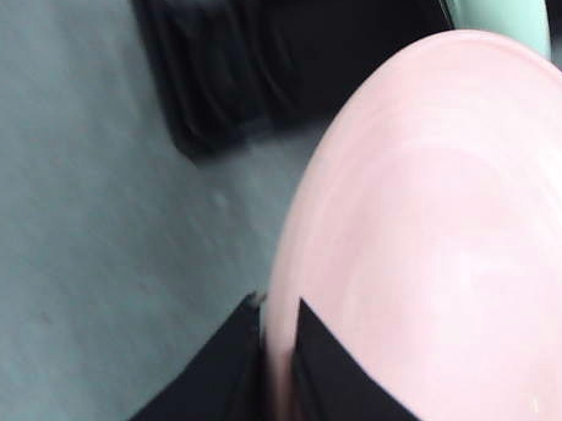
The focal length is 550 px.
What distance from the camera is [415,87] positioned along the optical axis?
18.3cm

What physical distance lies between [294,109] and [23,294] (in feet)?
0.796

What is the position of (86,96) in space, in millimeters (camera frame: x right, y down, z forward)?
(-150, -89, 425)

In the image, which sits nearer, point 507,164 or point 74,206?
point 507,164

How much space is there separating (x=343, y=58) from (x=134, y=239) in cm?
20.8

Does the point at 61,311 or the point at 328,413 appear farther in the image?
the point at 61,311

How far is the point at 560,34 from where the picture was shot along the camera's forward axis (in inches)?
16.16

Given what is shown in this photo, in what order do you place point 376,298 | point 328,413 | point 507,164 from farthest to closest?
point 507,164 → point 376,298 → point 328,413

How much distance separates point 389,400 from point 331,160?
3.52 inches

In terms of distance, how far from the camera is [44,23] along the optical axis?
1.410 ft

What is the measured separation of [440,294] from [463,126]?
0.197 ft

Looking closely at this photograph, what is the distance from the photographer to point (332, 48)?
414mm

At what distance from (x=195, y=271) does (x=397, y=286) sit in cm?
25.1

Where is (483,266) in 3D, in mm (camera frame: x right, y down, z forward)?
(74, 20, 206)

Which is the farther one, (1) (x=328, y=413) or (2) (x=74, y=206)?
(2) (x=74, y=206)

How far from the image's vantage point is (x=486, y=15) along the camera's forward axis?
0.256 m

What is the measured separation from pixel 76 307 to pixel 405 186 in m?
0.308

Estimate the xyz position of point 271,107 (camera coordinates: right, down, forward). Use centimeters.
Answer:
(-0.7, -7.5, 40.0)

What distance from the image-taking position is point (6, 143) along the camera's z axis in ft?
1.394

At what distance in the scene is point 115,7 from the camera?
42.8cm

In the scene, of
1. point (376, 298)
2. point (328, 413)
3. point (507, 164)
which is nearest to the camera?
point (328, 413)

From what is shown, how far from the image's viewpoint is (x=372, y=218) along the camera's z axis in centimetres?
17.9

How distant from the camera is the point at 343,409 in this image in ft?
0.261
